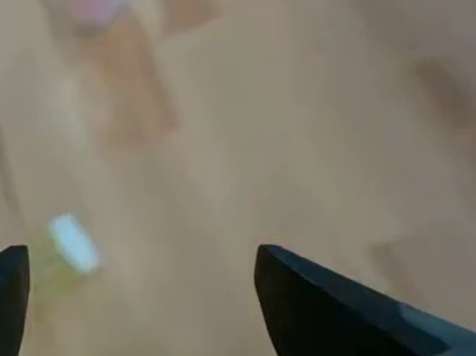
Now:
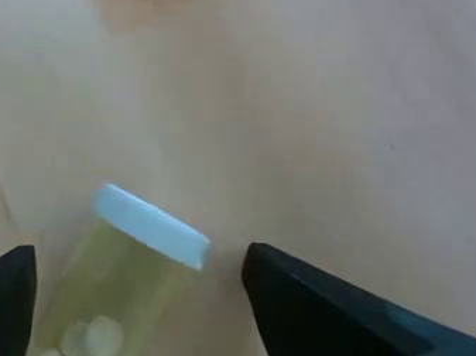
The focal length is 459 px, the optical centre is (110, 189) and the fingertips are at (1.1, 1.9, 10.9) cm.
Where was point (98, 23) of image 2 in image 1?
[92, 151]
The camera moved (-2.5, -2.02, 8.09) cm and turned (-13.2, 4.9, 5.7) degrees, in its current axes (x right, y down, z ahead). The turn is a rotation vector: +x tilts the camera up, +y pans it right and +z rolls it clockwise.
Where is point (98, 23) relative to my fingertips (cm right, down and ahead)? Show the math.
Same point in image 1: (92, 151)
Lens distortion: small
Without the rotation = (92, 151) rotated by (13.2, -4.9, -5.7) degrees = (41, 44)
Parallax in x = 41 - 98 = -57 px
Pixels from centre = 41 - 110 = -69 px
Depth = (focal length * move right - pixels from centre * move ahead) / parallax = (459 * (-2.5) - (-69) * 8.09) / (-57) = (-1147.5 - (-558.21)) / (-57) = -589.29 / (-57) = 10.3 cm
Right of the camera = (x - centre x) * depth / focal length = (98 - 110) * 10.3 / 459 = -0.3 cm
Down from the camera = (y - centre y) * depth / focal length = (23 - 189) * 10.3 / 459 = -3.7 cm
From the fingertips = (right, down, depth) - fingertips = (-0.3, -3.7, 10.3) - (1.1, 1.9, 10.9) = (-1.4, -5.6, -0.6) cm
Would the fingertips close on that exact spot? no
